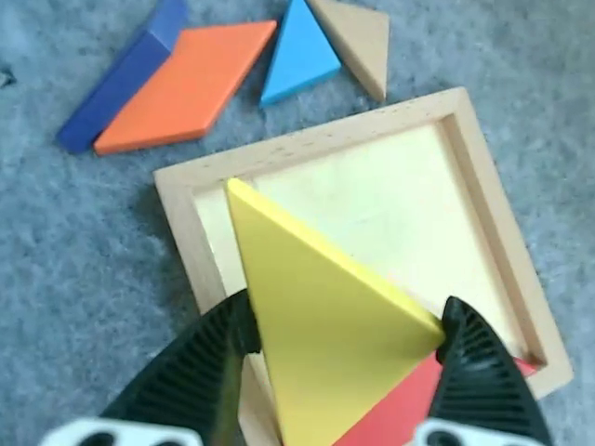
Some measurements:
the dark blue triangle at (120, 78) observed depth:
12 centimetres.
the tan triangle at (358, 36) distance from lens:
16 centimetres.
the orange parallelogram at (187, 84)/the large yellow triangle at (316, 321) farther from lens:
The orange parallelogram.
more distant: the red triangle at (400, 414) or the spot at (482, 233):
The spot at (482, 233).
